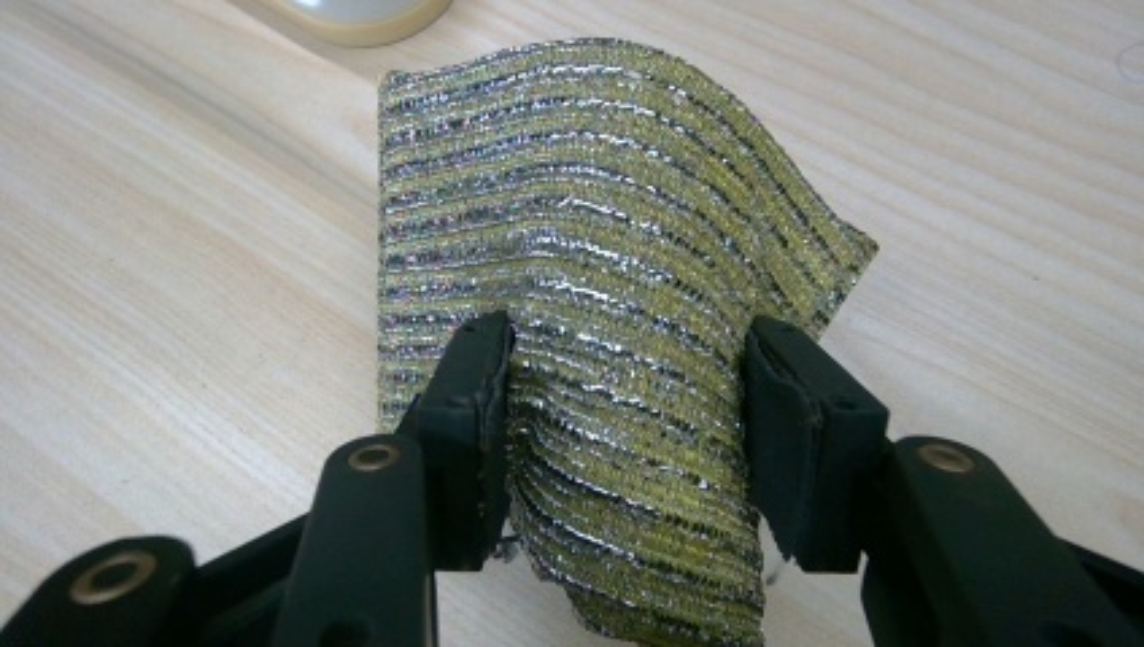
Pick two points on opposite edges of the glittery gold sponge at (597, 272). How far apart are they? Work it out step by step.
Physical size ~ 7.9 cm
Opposite edges: (523, 534), (661, 52)
Apparent size = sqrt((661 - 523)**2 + (534 - 52)**2) = 501 px
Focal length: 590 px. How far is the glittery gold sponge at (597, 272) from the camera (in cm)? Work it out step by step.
Distance = focal length * physical size / apparent size = 590 * 7.9 / 501 = 9.3 cm
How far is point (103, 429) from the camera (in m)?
0.17
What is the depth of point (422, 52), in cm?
19.8
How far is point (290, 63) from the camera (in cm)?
20.1
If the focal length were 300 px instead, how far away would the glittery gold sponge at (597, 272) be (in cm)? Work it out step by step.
Distance = focal length * physical size / apparent size = 300 * 7.9 / 501 = 4.7 cm
